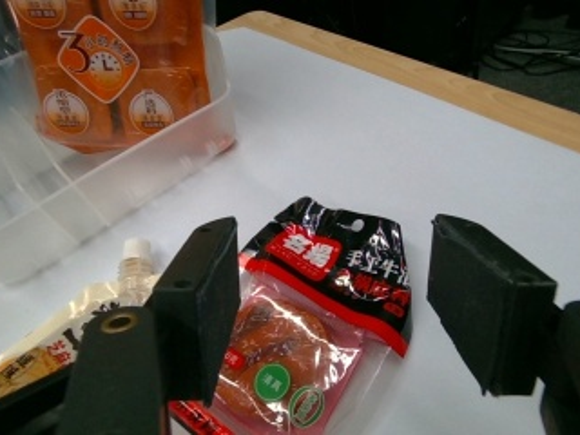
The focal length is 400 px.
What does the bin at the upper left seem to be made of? Translucent plastic
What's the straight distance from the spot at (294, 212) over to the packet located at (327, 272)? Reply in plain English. Looks like 2.1 in.
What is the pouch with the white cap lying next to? The black-and-red food packet
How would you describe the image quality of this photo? Slightly soft and grainy
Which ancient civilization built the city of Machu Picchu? Machu Picchu was built by the Inca civilization in the 15th century.
